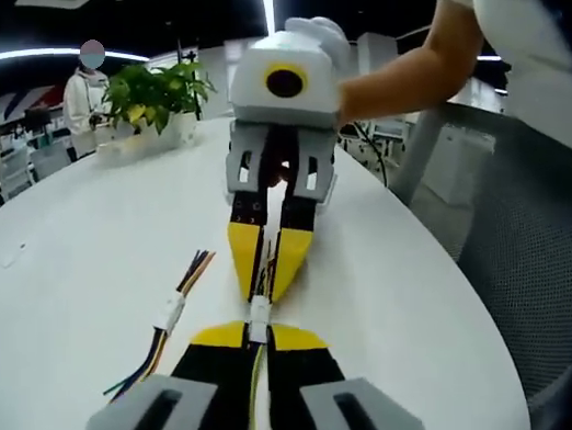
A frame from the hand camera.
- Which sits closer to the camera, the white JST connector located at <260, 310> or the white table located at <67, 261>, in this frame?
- the white JST connector
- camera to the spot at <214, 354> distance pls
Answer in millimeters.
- approximately 71 mm
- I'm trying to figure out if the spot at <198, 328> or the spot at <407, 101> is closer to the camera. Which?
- the spot at <198, 328>
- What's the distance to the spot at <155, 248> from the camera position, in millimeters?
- approximately 213 mm
